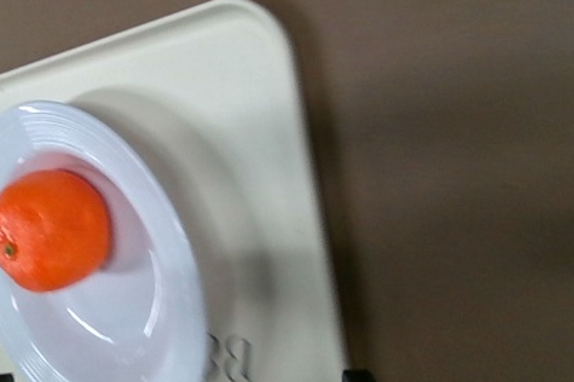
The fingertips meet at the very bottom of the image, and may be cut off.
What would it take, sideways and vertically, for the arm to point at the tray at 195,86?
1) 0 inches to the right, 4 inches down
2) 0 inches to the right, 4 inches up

2)

